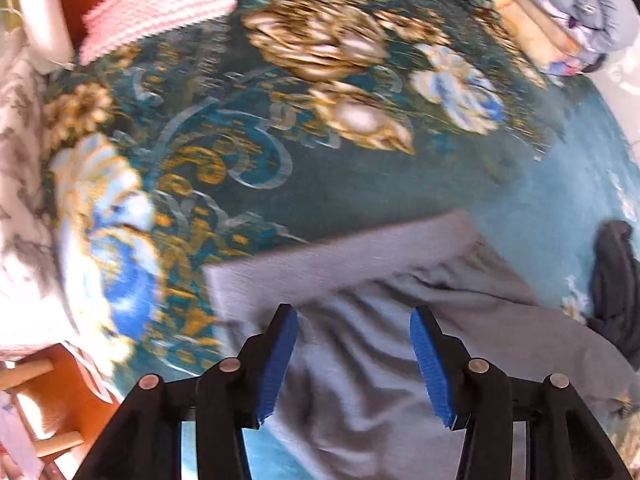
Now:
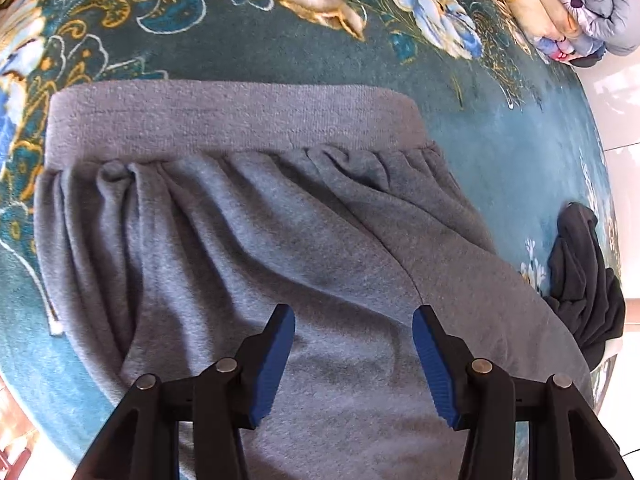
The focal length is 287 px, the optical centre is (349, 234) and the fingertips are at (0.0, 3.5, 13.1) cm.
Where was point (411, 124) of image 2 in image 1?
[464, 230]
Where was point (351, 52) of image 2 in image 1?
[407, 170]
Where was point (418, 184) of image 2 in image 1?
[474, 276]
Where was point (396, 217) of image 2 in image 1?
[464, 304]
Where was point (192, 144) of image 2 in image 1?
[329, 289]
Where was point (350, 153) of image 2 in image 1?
[428, 270]
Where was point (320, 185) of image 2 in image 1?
[412, 297]
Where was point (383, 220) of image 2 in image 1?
[455, 308]
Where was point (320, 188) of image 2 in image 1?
[413, 299]
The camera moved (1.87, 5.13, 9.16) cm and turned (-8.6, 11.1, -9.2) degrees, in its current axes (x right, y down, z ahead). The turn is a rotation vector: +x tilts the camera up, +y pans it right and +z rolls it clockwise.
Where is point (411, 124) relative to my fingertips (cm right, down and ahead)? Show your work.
Same point in image 1: (464, 230)
Lens distortion: too large to triangulate
Estimated depth ≈ 20.1 cm
Right of the camera ≈ 4.6 cm
Down from the camera ≈ -8.2 cm
From the fingertips = (right, down, depth) − fingertips = (4.6, -8.2, 20.1) − (0.0, 3.5, 13.1) = (4.6, -11.7, 7.0) cm
Between the fingers? no
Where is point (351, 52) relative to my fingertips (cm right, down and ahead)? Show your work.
Same point in image 1: (407, 170)
Lens distortion: too large to triangulate
Estimated depth ≈ 22.5 cm
Right of the camera ≈ 0.2 cm
Down from the camera ≈ -16.6 cm
From the fingertips = (right, down, depth) − fingertips = (0.2, -16.6, 22.5) − (0.0, 3.5, 13.1) = (0.2, -20.1, 9.4) cm
Between the fingers? no
